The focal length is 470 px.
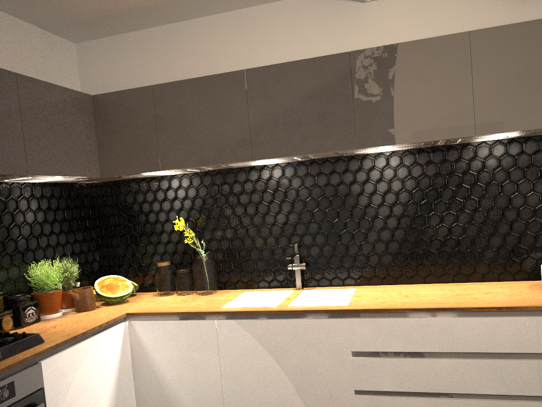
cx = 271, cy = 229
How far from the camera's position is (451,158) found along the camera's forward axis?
2.75 m

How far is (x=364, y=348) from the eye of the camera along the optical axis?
2392 mm

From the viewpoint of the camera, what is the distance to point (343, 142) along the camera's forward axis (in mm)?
2582

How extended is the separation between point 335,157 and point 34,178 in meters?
1.76

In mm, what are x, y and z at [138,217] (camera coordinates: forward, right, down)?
(3363, -951, -84)

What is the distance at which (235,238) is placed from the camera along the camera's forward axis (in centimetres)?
317

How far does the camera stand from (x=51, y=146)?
261 cm

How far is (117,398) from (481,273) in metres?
2.22

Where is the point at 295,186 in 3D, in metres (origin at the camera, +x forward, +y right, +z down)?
(3.03, 0.16, -0.27)

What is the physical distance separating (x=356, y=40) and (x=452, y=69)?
702 millimetres

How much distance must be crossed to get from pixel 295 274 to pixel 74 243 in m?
1.54

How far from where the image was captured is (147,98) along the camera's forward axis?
2890 mm

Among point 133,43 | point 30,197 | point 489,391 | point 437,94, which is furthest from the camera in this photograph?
point 133,43

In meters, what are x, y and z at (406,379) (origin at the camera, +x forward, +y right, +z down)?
(2.35, 0.68, 0.75)

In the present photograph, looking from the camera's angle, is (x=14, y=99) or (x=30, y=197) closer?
(x=14, y=99)

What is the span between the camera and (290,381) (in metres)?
2.52

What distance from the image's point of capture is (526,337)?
218 cm

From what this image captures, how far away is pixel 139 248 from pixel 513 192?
246cm

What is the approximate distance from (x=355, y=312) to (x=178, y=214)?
1.48 metres

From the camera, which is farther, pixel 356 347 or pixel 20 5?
pixel 20 5

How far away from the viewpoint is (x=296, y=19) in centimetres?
296

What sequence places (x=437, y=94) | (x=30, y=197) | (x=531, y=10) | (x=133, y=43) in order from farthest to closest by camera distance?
(x=133, y=43) > (x=30, y=197) > (x=531, y=10) > (x=437, y=94)

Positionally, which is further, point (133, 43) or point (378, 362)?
point (133, 43)
